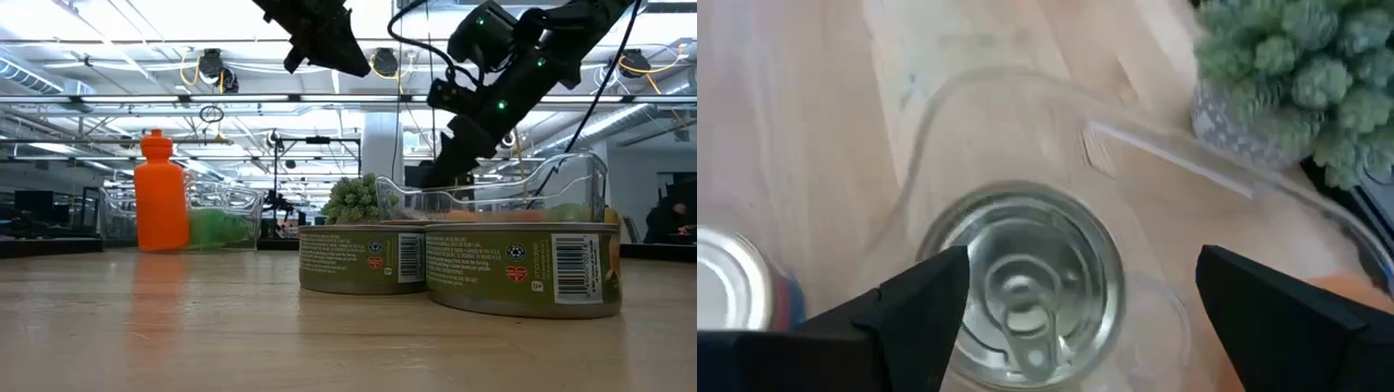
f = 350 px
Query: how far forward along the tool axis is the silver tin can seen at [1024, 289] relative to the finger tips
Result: 2.6 in.
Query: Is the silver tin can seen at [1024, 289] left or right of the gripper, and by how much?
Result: Left: 0.9 in.
